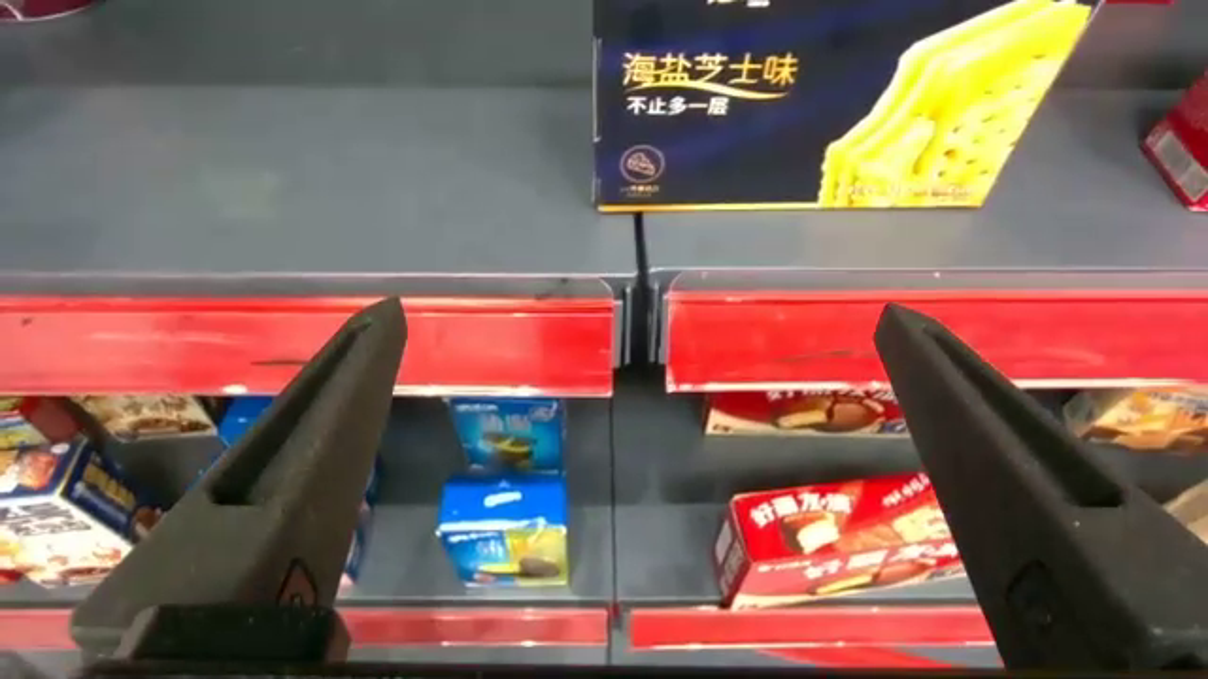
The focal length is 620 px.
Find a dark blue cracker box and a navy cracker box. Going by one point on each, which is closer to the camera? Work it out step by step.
Dark blue cracker box: pixel (501, 525), depth ≈ 46.5 cm
Navy cracker box: pixel (782, 102), depth ≈ 21.6 cm
Comparison: 21.6 < 46.5
Answer: navy cracker box
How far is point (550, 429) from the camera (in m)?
0.535
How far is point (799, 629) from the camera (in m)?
0.532
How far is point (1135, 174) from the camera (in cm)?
26.5
